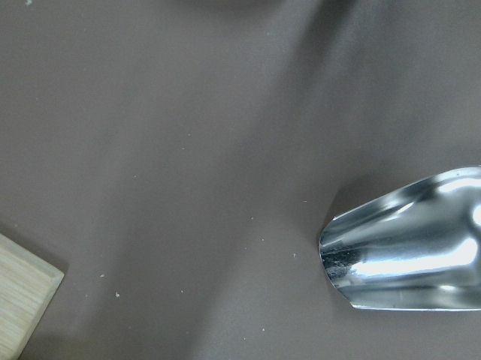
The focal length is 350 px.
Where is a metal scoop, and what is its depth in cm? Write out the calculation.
Location: (401, 251)
Endpoints: (400, 188), (400, 309)
Size in pixels = 309 - 188 = 121 px
Physical size ≈ 8.7 cm
Distance = focal length * physical size / size in pixels = 350 * 8.7 / 121 = 25.2 cm
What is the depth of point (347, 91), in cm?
27.2
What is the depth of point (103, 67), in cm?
27.9
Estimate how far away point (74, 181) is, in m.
0.277
